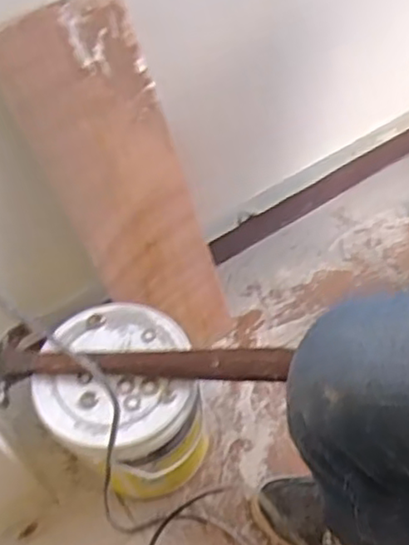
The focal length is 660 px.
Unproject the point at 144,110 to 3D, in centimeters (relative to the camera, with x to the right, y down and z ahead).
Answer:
(-6.0, -16.8, 74.2)

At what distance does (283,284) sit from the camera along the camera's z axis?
40.22 inches

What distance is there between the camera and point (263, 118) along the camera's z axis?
3.067 feet

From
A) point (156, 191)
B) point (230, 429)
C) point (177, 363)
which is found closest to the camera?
point (177, 363)

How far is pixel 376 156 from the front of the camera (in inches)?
43.62

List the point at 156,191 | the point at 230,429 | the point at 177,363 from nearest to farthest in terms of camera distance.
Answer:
the point at 177,363 < the point at 156,191 < the point at 230,429

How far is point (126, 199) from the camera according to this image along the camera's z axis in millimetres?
779

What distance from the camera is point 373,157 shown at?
1.104 m

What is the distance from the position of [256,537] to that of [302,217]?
51.6 centimetres

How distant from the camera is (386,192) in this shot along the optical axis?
44.10 inches

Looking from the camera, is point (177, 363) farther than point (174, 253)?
No

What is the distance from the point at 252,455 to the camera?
2.824ft

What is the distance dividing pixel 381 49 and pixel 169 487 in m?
0.699

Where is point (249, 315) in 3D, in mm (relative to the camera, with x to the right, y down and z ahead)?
(70, 66, 992)

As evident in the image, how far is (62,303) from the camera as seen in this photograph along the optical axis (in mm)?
909

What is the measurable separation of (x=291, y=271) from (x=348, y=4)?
375 mm

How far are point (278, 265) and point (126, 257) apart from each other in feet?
1.036

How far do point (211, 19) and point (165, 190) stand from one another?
189mm

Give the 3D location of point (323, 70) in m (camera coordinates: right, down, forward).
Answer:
(0.170, -0.279, 0.953)

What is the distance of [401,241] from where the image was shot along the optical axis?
41.60 inches

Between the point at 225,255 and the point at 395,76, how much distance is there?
380 mm

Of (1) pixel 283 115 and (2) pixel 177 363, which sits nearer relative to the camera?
(2) pixel 177 363

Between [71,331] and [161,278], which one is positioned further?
[161,278]
